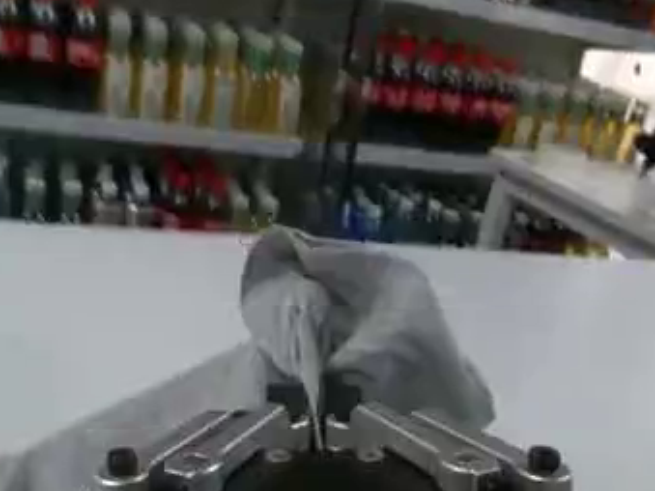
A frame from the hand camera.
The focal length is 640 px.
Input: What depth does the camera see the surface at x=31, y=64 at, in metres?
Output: Maybe 1.17 metres.
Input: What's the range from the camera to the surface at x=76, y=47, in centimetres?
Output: About 118 centimetres from the camera.
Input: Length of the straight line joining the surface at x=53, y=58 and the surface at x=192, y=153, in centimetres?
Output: 40 centimetres
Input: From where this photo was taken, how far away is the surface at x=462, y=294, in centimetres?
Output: I'd say 61 centimetres.
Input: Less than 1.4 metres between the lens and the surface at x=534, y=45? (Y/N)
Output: N
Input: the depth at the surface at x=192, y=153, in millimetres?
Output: I'd say 1478 millimetres.
